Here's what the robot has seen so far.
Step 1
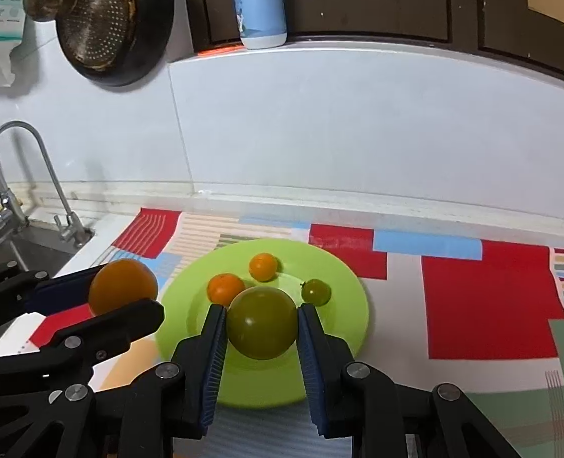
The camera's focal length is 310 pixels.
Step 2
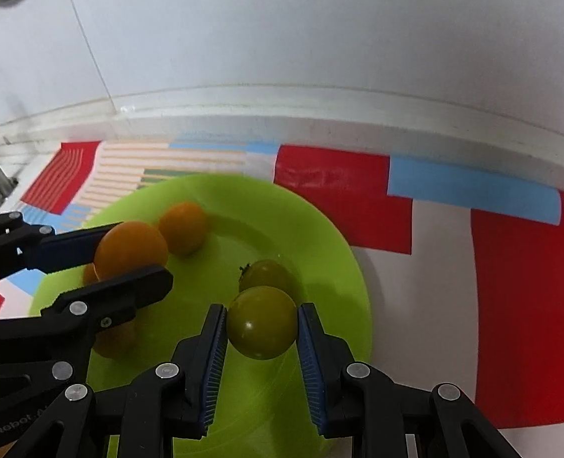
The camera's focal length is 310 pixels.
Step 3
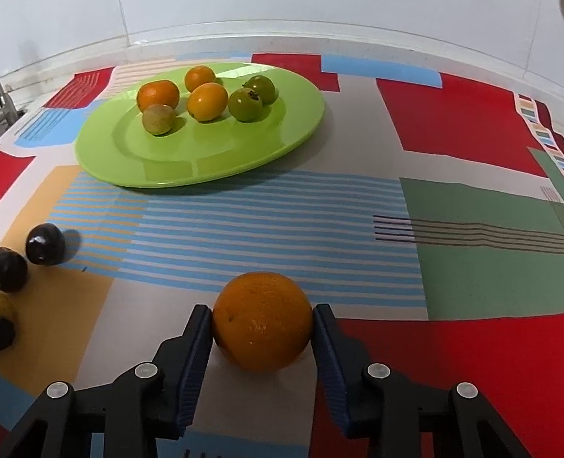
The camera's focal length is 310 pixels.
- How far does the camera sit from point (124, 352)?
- approximately 124 mm
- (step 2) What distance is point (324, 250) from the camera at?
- approximately 171 mm
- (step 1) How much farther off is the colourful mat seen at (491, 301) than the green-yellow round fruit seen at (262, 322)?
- approximately 190 mm
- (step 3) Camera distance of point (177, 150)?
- approximately 222 mm
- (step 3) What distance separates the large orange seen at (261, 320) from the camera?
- approximately 102 mm
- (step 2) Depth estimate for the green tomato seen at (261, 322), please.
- approximately 107 mm
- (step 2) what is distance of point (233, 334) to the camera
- approximately 111 mm
